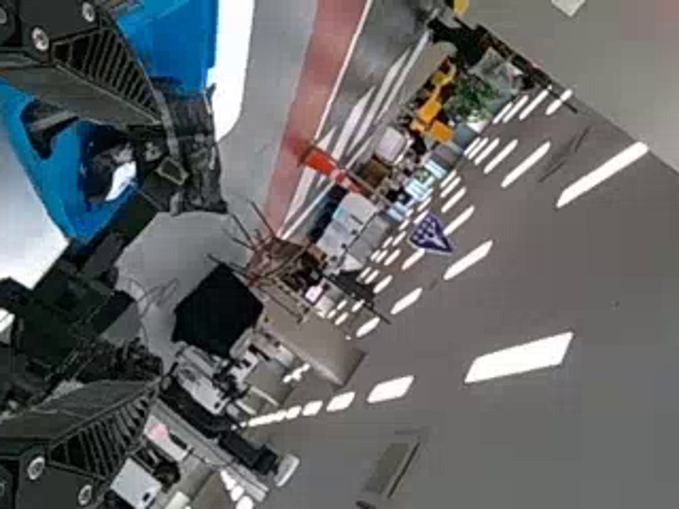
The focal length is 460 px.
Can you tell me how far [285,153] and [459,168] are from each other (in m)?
6.501

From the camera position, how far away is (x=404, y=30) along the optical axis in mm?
5090

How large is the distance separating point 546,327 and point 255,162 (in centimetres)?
269.0

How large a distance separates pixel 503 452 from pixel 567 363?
714 mm

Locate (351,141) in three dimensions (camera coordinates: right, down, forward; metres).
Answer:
(0.164, -1.664, 6.722)

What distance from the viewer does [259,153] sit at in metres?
3.807

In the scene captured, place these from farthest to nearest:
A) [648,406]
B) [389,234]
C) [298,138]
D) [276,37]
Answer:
[389,234] > [298,138] > [276,37] > [648,406]

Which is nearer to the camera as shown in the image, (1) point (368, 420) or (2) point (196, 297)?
(2) point (196, 297)

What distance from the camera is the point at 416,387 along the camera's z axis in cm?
488.8

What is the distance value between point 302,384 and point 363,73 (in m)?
5.635

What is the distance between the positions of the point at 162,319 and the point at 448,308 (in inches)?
132.16

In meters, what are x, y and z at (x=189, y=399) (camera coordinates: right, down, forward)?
(-0.835, 0.812, 2.529)

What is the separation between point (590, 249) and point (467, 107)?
6.932 metres

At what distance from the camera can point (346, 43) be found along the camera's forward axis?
3.773 metres

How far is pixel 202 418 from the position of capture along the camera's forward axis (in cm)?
238.8

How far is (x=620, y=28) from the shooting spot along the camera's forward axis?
6.673ft

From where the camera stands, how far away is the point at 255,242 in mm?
5496

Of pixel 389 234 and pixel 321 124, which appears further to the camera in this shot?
pixel 389 234

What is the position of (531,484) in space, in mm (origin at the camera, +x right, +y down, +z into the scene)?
(1070, 1287, 2588)

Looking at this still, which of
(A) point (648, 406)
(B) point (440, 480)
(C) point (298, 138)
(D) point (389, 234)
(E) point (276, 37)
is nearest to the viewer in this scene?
(A) point (648, 406)

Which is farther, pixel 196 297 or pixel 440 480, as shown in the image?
pixel 196 297

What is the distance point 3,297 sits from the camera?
0.390 meters

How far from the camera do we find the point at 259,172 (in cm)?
416.0
